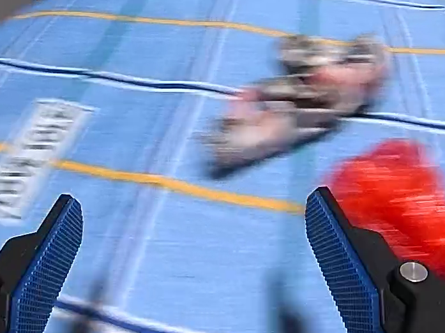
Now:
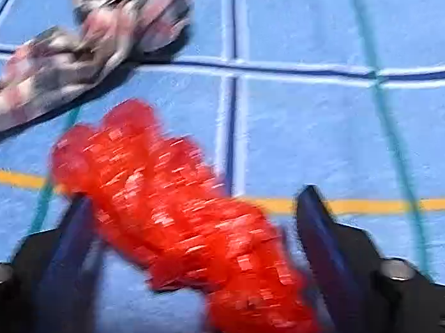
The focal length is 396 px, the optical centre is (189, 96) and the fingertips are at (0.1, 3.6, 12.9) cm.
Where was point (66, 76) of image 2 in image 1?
[304, 120]
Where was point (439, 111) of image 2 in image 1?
out of view
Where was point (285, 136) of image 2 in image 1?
out of view
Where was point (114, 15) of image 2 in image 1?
[348, 73]
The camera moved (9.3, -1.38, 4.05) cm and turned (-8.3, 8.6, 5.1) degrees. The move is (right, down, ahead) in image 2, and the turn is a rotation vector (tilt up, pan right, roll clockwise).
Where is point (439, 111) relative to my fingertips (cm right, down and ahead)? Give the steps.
In image 1: out of view, so can't triangulate
Depth by eye ≈ 17.1 cm
Right of the camera ≈ 12.7 cm
Down from the camera ≈ 0.8 cm
From the fingertips = (right, down, depth) − fingertips = (12.7, 0.8, 17.1) − (0.1, 3.6, 12.9) = (12.6, -2.8, 4.2) cm
Between the fingers? no
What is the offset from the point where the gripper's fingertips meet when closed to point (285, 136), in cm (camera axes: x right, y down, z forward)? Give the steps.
In image 1: out of view, so can't triangulate
Depth by eye ≈ 17.4 cm
Right of the camera ≈ 4.4 cm
Down from the camera ≈ 1.8 cm
From the fingertips = (right, down, depth) − fingertips = (4.4, 1.8, 17.4) − (0.1, 3.6, 12.9) = (4.3, -1.8, 4.5) cm
Between the fingers? no
